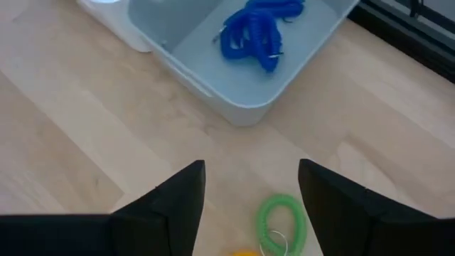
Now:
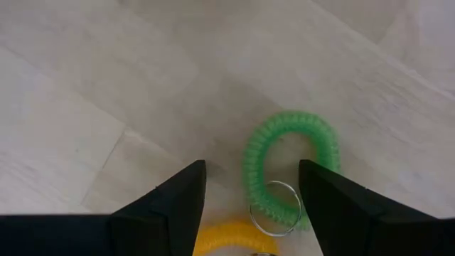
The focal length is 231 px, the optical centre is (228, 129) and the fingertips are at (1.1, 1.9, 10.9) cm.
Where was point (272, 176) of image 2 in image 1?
[272, 229]
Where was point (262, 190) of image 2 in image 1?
[266, 234]
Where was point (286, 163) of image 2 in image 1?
[279, 221]
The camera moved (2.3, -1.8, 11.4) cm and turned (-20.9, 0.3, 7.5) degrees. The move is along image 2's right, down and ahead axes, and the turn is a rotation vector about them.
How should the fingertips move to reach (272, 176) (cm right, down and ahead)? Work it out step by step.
In image 1: (272, 229)
Lens distortion: small
Without the rotation = (272, 229) rotated by (20.9, -0.3, -7.5) degrees = (274, 133)
Disparity in y = 133 - 176 = -43 px
Pixels from centre = 133 - 129 = 4 px
Depth = (focal length * move down - pixels from centre * move ahead) / disparity = (231 * (-1.8) - 4 * 11.4) / (-43) = (-415.8 - 45.6) / (-43) = -461.4 / (-43) = 10.7 cm
Right of the camera = (x - centre x) * depth / focal length = (272 - 228) * 10.7 / 231 = 2.0 cm
Down from the camera = (y - centre y) * depth / focal length = (176 - 129) * 10.7 / 231 = 2.2 cm
Offset = (right, down, depth) - fingertips = (2.0, 2.2, 10.7) - (1.1, 1.9, 10.9) = (0.9, 0.3, -0.2) cm
If I closed now, would that point be between the fingertips? yes
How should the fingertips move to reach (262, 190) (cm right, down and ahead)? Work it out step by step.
In image 1: (266, 234)
Lens distortion: small
Without the rotation = (266, 234) rotated by (20.9, -0.3, -7.5) degrees = (269, 138)
Disparity in y = 138 - 190 = -52 px
Pixels from centre = 138 - 129 = 9 px
Depth = (focal length * move down - pixels from centre * move ahead) / disparity = (231 * (-1.8) - 9 * 11.4) / (-52) = (-415.8 - 102.6) / (-52) = -518.4 / (-52) = 10.0 cm
Right of the camera = (x - centre x) * depth / focal length = (262 - 228) * 10.0 / 231 = 1.5 cm
Down from the camera = (y - centre y) * depth / focal length = (190 - 129) * 10.0 / 231 = 2.6 cm
Offset = (right, down, depth) - fingertips = (1.5, 2.6, 10.0) - (1.1, 1.9, 10.9) = (0.4, 0.7, -0.9) cm
If I closed now, would that point be between the fingertips? yes
